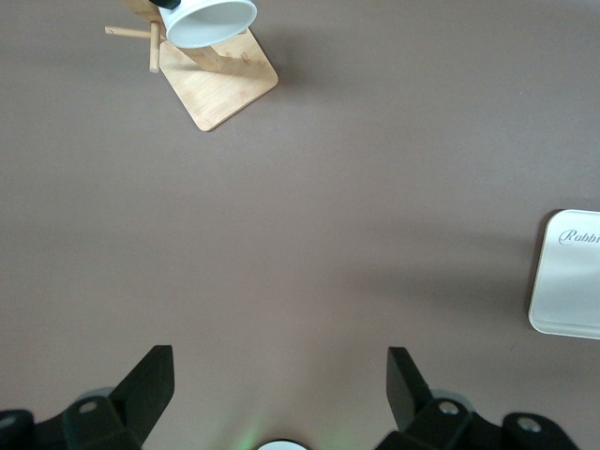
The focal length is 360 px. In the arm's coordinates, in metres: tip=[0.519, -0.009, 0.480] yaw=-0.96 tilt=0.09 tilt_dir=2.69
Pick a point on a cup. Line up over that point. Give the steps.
Cup: pixel (197, 23)
Where the gripper would land: (318, 228)
Offset right in the picture ≈ -0.114 m
Offset up in the picture ≈ 0.249 m
Picture right, in the arm's axes = (cos(yaw), sin(yaw)) = (cos(-0.96), sin(-0.96)) = (0.574, -0.819)
Picture up, in the arm's axes = (-sin(yaw), cos(yaw)) = (0.819, 0.574)
Move = offset right · picture right + offset up · picture up = -0.114 · (0.574, -0.819) + 0.249 · (0.819, 0.574) = (0.138, 0.236) m
Goal = tip + move = (0.519, -0.009) + (0.138, 0.236) = (0.657, 0.227) m
Distance to move = √(0.138² + 0.236²) = 0.273 m
Lined up already (within 0.02 m)? 0.273 ≥ 0.02, so no
